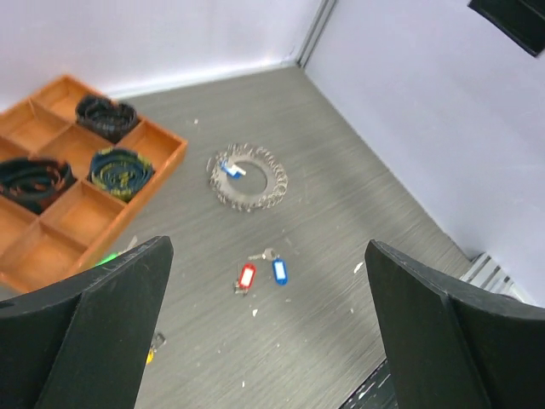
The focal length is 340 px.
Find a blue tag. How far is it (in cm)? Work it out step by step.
Pixel: (278, 266)
Opposite edges: (277, 258), (283, 285)
Span in pixels = √((283 − 277)² + (285 − 258)²) = 28 px
Physical span ≈ 4.9 cm
Distance from the camera = focal length × physical span ÷ span in pixels = 340 × 4.9 ÷ 28 = 59.5 cm
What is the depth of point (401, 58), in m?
0.78
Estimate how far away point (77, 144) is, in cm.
58.6
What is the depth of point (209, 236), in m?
0.59
